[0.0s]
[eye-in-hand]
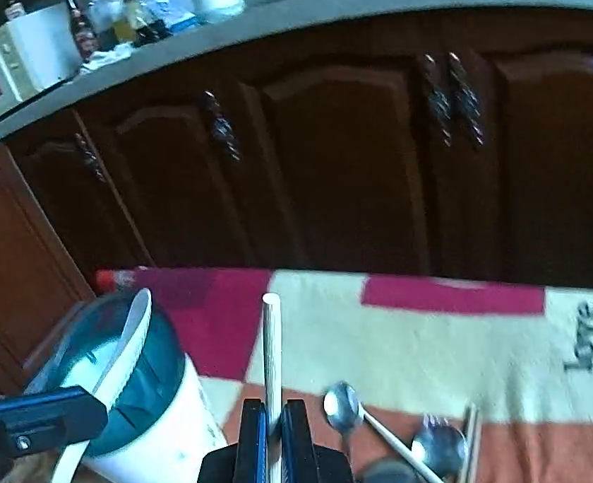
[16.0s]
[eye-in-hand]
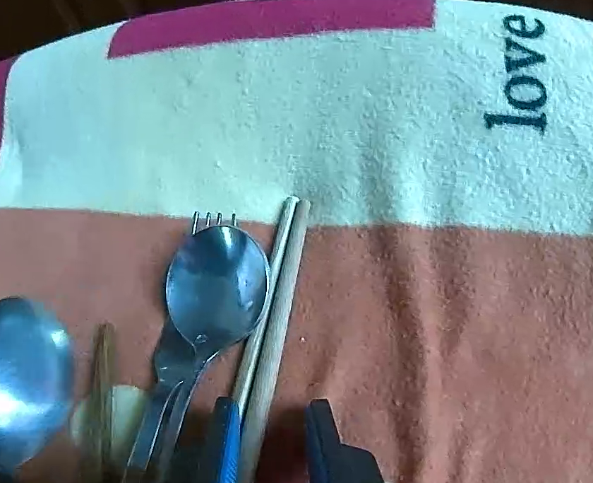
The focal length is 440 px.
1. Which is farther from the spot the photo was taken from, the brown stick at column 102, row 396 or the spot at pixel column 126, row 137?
The spot at pixel column 126, row 137
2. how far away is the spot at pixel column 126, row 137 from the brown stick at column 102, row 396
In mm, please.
124 mm
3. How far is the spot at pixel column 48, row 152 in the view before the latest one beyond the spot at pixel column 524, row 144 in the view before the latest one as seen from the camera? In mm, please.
421 mm
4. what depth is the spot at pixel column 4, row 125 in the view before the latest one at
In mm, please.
1027 mm
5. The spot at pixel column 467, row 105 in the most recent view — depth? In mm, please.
154 mm
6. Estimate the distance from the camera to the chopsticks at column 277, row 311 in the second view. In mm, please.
144 mm
